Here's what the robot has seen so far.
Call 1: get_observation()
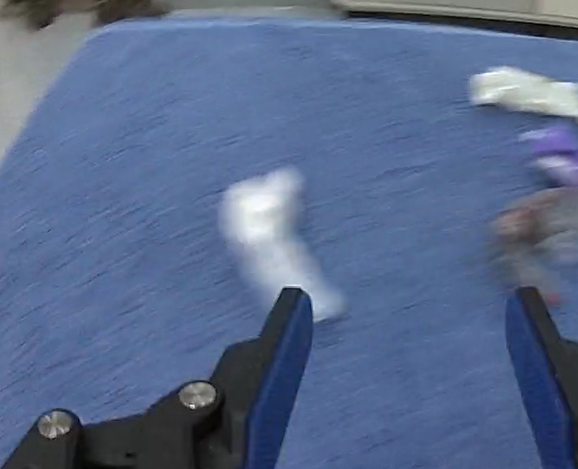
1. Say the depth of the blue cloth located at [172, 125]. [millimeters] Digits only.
363
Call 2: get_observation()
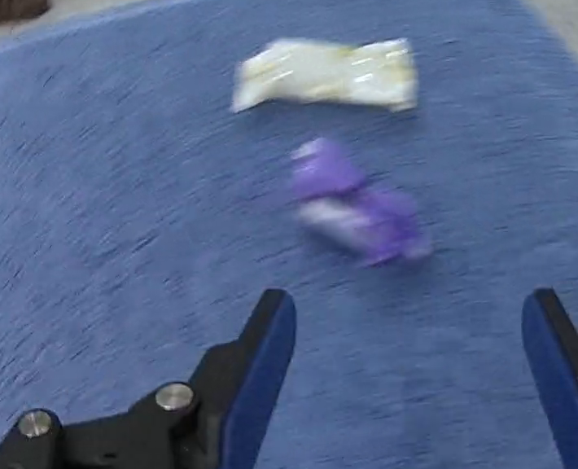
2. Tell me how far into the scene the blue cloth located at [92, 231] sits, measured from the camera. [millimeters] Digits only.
244
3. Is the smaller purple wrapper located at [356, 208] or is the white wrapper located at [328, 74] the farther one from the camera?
white wrapper
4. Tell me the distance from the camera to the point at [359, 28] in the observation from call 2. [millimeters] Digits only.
319
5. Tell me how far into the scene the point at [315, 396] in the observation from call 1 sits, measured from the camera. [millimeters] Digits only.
225
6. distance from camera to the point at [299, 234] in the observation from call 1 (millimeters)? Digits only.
292
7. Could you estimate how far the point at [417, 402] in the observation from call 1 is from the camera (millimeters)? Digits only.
219
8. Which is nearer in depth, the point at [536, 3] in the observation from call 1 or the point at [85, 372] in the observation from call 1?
point at [85, 372] in the observation from call 1
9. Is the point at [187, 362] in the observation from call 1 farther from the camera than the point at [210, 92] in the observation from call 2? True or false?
false
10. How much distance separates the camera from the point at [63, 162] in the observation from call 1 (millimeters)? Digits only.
337
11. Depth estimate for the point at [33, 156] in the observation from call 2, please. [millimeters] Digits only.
279
